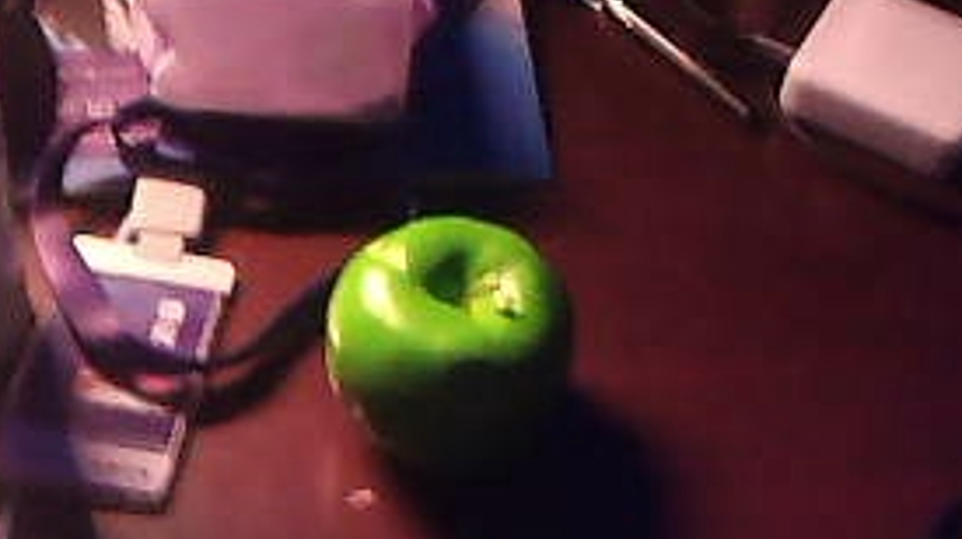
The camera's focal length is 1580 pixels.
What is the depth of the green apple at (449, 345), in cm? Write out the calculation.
True size ≈ 8.1 cm
Edge pixels: (449, 218), (449, 470)
Size in the image = 470 − 218 = 252 px
Depth = focal length × true size / size in the image = 1580 × 8.1 / 252 = 50.8 cm
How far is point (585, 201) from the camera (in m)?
0.640
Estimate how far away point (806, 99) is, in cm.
67.1
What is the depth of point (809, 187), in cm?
65.9
